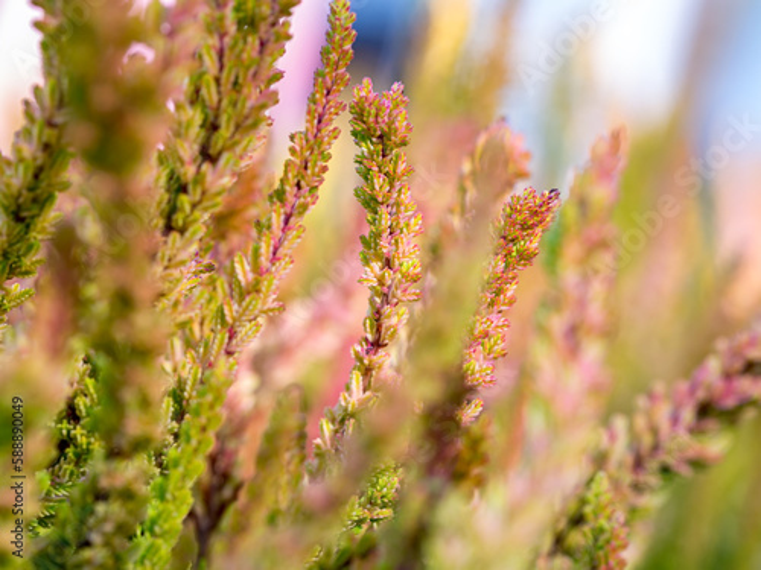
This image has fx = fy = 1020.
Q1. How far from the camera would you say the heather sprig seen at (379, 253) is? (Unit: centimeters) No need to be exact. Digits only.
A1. 12

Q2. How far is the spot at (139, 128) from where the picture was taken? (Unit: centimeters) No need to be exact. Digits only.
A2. 9

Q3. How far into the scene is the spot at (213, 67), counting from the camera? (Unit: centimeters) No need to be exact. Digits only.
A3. 10

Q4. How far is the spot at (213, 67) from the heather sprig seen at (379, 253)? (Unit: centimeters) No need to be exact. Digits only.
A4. 3

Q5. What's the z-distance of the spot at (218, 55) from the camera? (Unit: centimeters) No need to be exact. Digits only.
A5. 10

